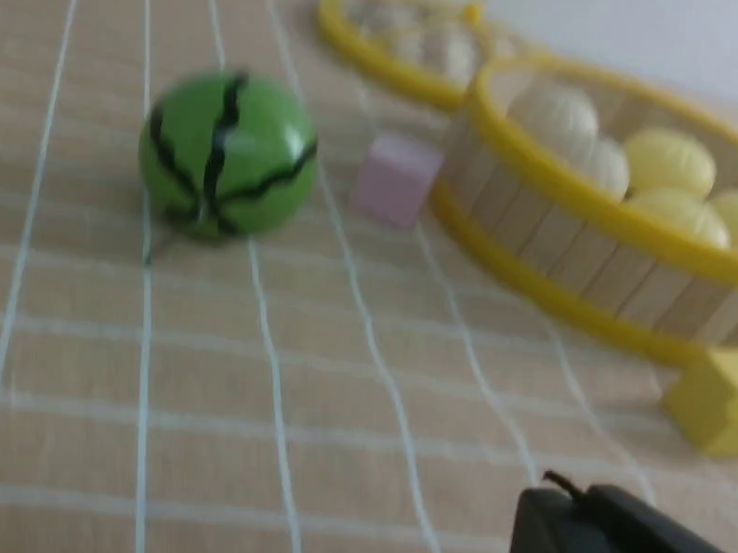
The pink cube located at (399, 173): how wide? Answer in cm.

approximately 3.5 cm

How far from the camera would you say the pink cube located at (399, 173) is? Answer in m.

approximately 0.410 m

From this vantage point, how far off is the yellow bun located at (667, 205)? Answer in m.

approximately 0.403 m

